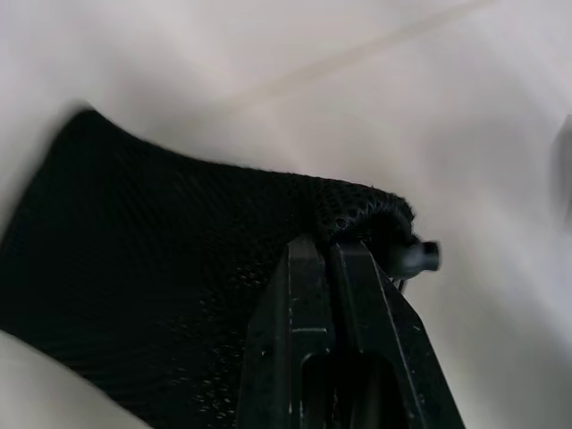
true distance the spot at 186,180 to the spot at 461,24 (metres) = 0.277
the spot at 461,24 distance from viewpoint (metres) = 0.290
camera depth of the spot at 186,180 (metres) = 0.147
the spot at 315,245 distance from lens (metres) = 0.083
depth at the spot at 426,354 (metres) = 0.058
